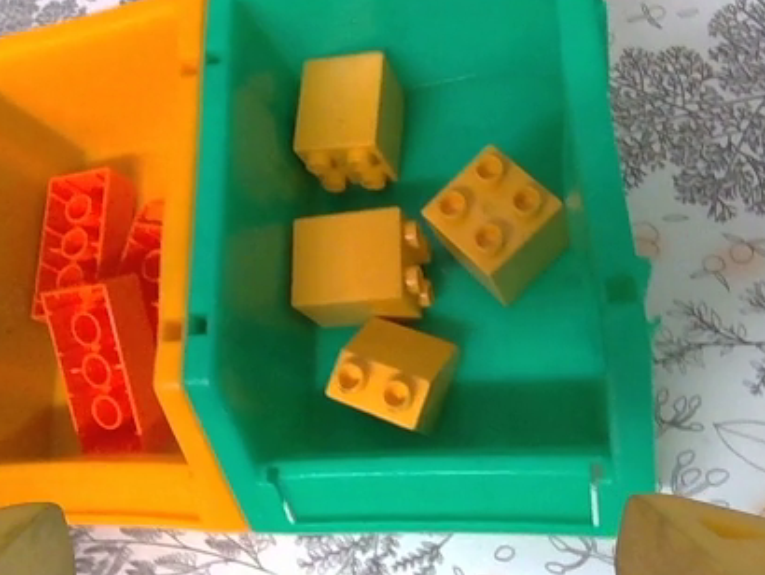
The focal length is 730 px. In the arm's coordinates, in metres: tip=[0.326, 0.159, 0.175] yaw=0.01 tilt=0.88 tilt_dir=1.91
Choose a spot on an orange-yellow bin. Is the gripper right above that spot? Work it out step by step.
Orange-yellow bin: pixel (13, 144)
Spot straight below the gripper: (509, 536)
Gap right in the image ≈ -0.185 m
Gap up in the image ≈ 0.156 m
Image right, in the arm's axes = (cos(yaw), sin(yaw)) = (cos(0.01), sin(0.01)) = (1.000, 0.010)
Image up, in the arm's axes = (-sin(yaw), cos(yaw)) = (-0.010, 1.000)
Move = gap right × image right + gap up × image up = -0.185 × (1.000, 0.010) + 0.156 × (-0.010, 1.000) = (-0.187, 0.154) m
New position = tip + move = (0.326, 0.159) + (-0.187, 0.154) = (0.139, 0.313) m
Distance to move = √((-0.187)² + 0.154²) = 0.242 m
Lined up (within 0.02 m)? 0.242 ≥ 0.02, so no
